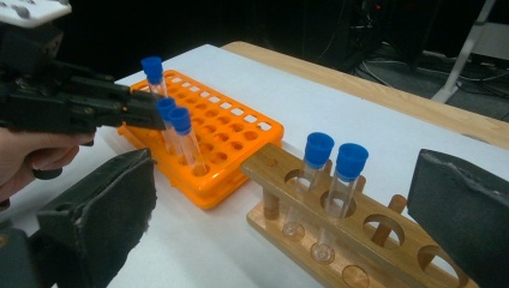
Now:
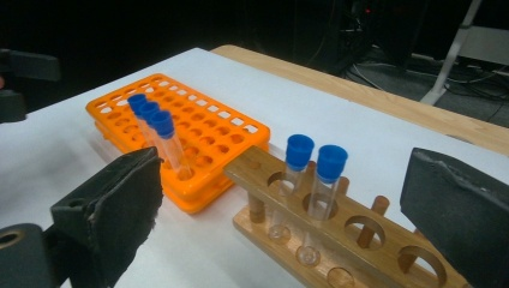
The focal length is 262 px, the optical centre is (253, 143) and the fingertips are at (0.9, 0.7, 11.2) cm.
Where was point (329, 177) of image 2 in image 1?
[349, 175]
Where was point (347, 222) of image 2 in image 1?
[365, 220]
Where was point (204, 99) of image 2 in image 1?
[217, 95]
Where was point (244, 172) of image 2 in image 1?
[261, 169]
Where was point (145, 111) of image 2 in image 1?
[162, 107]
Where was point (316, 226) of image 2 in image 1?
[334, 223]
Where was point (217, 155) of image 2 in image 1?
[231, 152]
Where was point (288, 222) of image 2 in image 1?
[303, 219]
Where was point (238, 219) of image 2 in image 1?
[252, 215]
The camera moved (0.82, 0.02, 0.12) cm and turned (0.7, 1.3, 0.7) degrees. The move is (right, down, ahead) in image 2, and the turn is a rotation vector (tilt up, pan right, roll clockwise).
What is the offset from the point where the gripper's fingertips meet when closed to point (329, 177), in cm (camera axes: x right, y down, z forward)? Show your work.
Same point in image 1: (349, 175)
Lens distortion: small
Without the rotation = (349, 175) rotated by (-0.7, -1.3, -0.7) degrees = (343, 177)
Parallax in x = 343 − 329 = 14 px
Pixels from centre = 343 − 253 = 90 px
Depth = (focal length × move right − pixels from centre × move ahead) ÷ parallax = (262 × 0.82 − 90 × 0.12) ÷ 14 = (214.84 − 10.8) ÷ 14 = 204.04 ÷ 14 = 14.6 cm
Right of the camera = (x − centre x) × depth ÷ focal length = (329 − 253) × 14.6 ÷ 262 = 4.2 cm
Down from the camera = (y − centre y) × depth ÷ focal length = (177 − 143) × 14.6 ÷ 262 = 1.9 cm
From the fingertips = (right, down, depth) − fingertips = (4.2, 1.9, 14.6) − (0.9, 0.7, 11.2) = (3.3, 1.2, 3.4) cm
Between the fingers? no
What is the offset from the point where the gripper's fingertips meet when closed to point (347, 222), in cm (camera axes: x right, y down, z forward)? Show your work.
Same point in image 1: (365, 220)
Lens distortion: small
Without the rotation = (365, 220) rotated by (-0.7, -1.3, -0.7) degrees = (359, 221)
Parallax in x = 359 − 347 = 12 px
Pixels from centre = 359 − 253 = 106 px
Depth = (focal length × move right − pixels from centre × move ahead) ÷ parallax = (262 × 0.82 − 106 × 0.12) ÷ 12 = (214.84 − 12.72) ÷ 12 = 202.12 ÷ 12 = 16.8 cm
Right of the camera = (x − centre x) × depth ÷ focal length = (347 − 253) × 16.8 ÷ 262 = 6.0 cm
Down from the camera = (y − centre y) × depth ÷ focal length = (222 − 143) × 16.8 ÷ 262 = 5.1 cm
From the fingertips = (right, down, depth) − fingertips = (6.0, 5.1, 16.8) − (0.9, 0.7, 11.2) = (5.1, 4.4, 5.6) cm
Between the fingers? no
